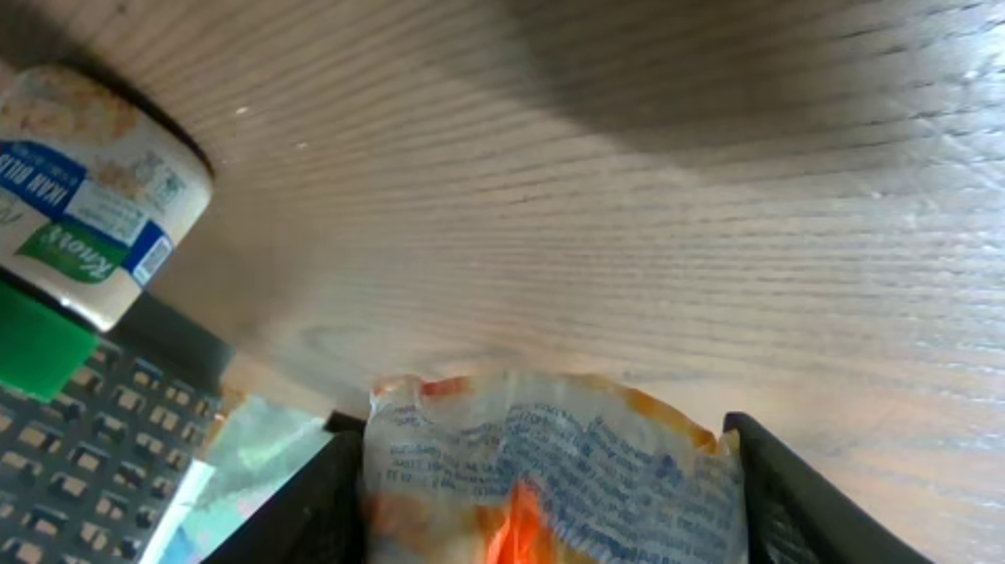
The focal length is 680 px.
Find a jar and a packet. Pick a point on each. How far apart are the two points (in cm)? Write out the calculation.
Jar: pixel (42, 216), depth ≈ 17.7 cm
Packet: pixel (552, 489), depth ≈ 7.8 cm
Gap across the image ≈ 13.5 cm
Depth gap = 17.7 − 7.8 = 9.9 cm
Straight-line distance = √(gap across the image² + depth gap²) = √(13.5² + 9.9²) = 16.7 cm
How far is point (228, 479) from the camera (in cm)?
94.6
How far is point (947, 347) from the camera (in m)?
0.131
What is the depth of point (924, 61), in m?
0.083
